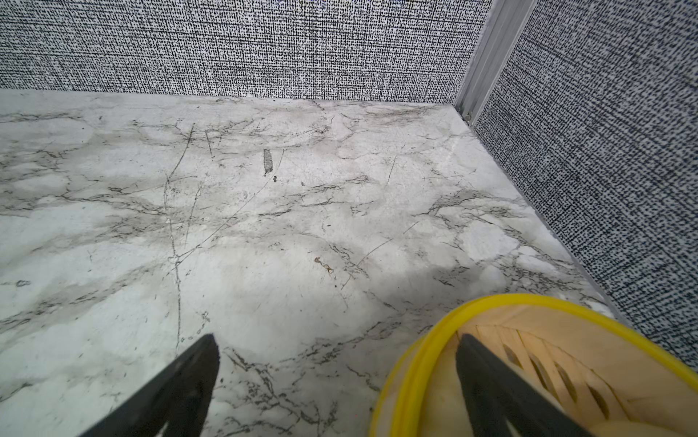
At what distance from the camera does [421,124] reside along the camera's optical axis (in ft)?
1.189

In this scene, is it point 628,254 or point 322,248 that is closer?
point 322,248

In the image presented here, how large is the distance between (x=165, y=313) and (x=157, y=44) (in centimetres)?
37.6

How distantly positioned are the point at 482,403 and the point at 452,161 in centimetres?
27.5

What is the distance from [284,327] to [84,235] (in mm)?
184

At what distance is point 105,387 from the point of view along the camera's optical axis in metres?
0.141

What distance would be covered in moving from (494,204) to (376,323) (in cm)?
18.7

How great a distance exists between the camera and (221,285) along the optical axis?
18.4 cm

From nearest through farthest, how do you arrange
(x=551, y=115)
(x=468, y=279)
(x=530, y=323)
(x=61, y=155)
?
(x=530, y=323), (x=468, y=279), (x=61, y=155), (x=551, y=115)

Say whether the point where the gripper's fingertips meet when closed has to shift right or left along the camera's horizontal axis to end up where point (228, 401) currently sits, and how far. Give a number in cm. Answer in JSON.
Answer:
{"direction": "left", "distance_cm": 6.3}

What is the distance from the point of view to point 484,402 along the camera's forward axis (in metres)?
0.080

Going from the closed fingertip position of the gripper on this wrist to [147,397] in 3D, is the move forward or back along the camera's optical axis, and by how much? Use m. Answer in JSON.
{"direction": "back", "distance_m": 0.030}

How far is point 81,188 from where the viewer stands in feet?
0.767

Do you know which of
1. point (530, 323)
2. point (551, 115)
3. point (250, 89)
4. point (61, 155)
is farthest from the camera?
point (250, 89)

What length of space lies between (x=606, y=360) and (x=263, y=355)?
0.195 m

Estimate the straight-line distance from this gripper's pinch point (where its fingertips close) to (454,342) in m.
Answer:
0.069

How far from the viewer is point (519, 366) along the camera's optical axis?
5.52 inches

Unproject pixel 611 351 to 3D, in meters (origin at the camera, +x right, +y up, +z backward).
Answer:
(0.142, -0.069, -0.127)

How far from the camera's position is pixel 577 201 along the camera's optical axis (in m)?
0.289

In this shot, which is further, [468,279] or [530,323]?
[468,279]

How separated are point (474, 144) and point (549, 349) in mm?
260

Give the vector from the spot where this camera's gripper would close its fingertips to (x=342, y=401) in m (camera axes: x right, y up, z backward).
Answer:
(0.003, -0.056, -0.052)

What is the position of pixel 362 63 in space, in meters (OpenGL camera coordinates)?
(0.038, 0.225, -0.400)

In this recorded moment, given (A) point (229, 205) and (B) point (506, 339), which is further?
(A) point (229, 205)

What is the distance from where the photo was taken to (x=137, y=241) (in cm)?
20.2

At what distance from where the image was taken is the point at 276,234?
0.714 feet

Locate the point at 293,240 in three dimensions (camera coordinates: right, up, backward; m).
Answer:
(-0.040, -0.024, -0.215)
